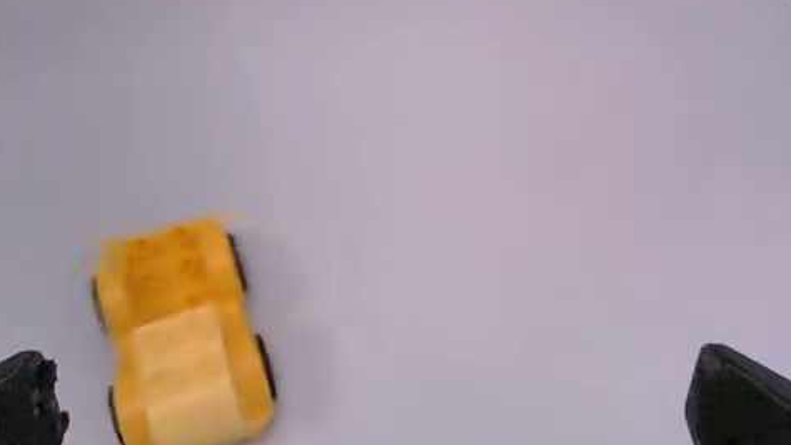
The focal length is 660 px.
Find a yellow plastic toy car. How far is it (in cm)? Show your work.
Location: (191, 394)
Endpoints: (117, 359), (250, 325)
Size in the image = sqrt((250 - 117)^2 + (359 - 325)^2) = 137 px
Physical size: about 5.2 cm
Distance = focal length * physical size / size in the image = 660 * 5.2 / 137 = 25.1 cm
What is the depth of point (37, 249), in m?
0.30
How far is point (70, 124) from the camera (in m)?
0.34
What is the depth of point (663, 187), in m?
0.34
